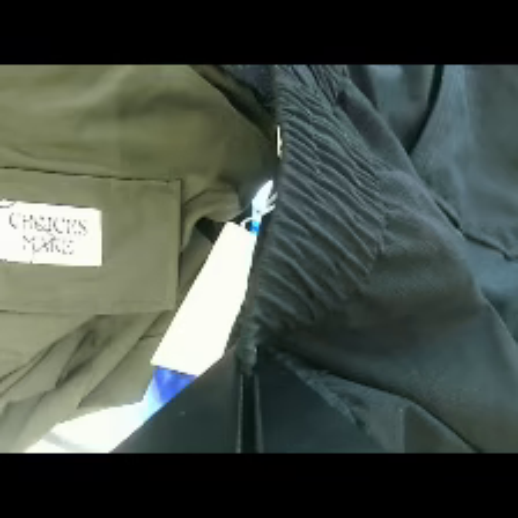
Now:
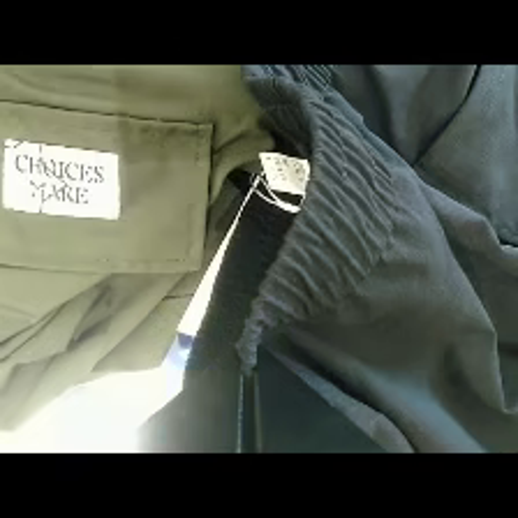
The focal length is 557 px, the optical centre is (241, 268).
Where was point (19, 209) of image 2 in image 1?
[12, 260]
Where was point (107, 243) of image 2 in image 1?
[91, 288]
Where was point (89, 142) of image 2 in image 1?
[73, 199]
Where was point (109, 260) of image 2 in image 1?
[93, 302]
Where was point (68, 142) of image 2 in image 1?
[55, 200]
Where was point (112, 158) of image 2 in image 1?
[94, 213]
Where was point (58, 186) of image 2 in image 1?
[47, 239]
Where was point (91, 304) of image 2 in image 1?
[77, 344]
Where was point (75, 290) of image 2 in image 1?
[62, 330]
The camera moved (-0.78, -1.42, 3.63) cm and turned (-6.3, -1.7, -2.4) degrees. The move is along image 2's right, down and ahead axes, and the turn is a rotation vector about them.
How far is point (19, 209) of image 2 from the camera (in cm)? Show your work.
Same point in image 1: (12, 260)
Lens distortion: small
Without the rotation = (12, 260) rotated by (6.3, 1.7, 2.4) degrees = (31, 190)
Shift in y = 190 - 209 = -19 px
Pixels from centre = 190 - 268 = -78 px
Depth = (focal length * move down - pixels from centre * move ahead) / shift = (557 * (-1.42) - (-78) * 3.63) / (-19) = (-790.94 - (-283.14)) / (-19) = -507.8 / (-19) = 26.7 cm
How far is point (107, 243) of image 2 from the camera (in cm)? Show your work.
Same point in image 1: (91, 288)
Lens distortion: small
Without the rotation = (91, 288) rotated by (6.3, 1.7, 2.4) degrees = (109, 221)
Shift in y = 221 - 243 = -22 px
Pixels from centre = 221 - 268 = -47 px
Depth = (focal length * move down - pixels from centre * move ahead) / shift = (557 * (-1.42) - (-47) * 3.63) / (-22) = (-790.94 - (-170.61)) / (-22) = -620.33 / (-22) = 28.2 cm
